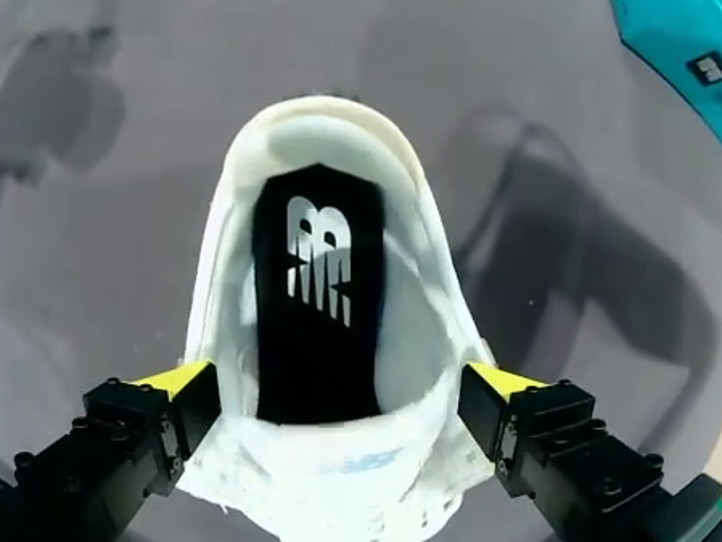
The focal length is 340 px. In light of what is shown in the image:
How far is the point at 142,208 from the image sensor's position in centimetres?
17.5

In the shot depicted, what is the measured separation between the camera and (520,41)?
7.80 inches

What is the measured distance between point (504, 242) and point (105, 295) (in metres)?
0.266

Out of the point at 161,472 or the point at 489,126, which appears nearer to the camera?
the point at 161,472

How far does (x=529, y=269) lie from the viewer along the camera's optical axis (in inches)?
8.41

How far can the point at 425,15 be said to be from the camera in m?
0.187

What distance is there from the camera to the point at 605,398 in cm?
24.0

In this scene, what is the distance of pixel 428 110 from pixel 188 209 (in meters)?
0.160

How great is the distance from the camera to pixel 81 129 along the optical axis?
0.161 metres

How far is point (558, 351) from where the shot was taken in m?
0.224

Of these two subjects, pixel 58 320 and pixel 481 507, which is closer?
pixel 58 320

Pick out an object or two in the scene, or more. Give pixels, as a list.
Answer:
- shoe [319,139]
- black insole [315,283]

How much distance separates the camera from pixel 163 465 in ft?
0.206

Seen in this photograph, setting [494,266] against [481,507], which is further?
[481,507]

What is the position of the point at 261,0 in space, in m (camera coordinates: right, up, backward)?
(-0.066, 0.185, -0.170)

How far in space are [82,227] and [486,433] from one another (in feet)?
0.816

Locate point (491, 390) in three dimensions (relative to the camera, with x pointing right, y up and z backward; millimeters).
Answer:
(37, -34, -87)

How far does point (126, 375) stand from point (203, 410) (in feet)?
0.473
